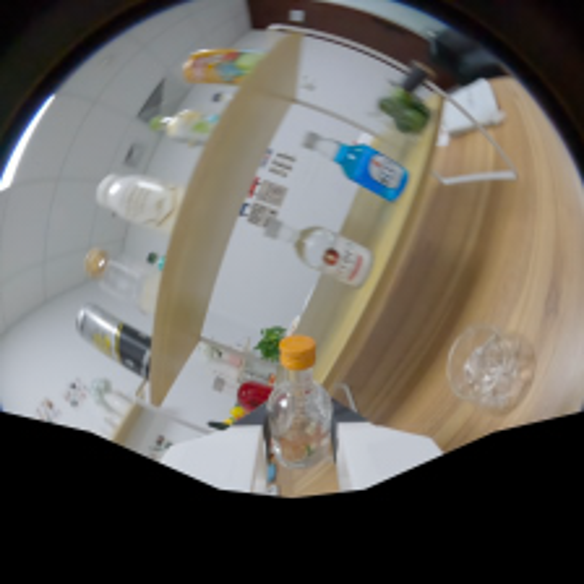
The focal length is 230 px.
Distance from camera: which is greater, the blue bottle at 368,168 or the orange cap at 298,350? blue bottle
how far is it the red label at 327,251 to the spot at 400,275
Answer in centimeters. 30.3
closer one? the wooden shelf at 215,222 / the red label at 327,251 red label
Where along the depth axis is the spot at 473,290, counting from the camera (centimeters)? 22.5
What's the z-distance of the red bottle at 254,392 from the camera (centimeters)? 23.9
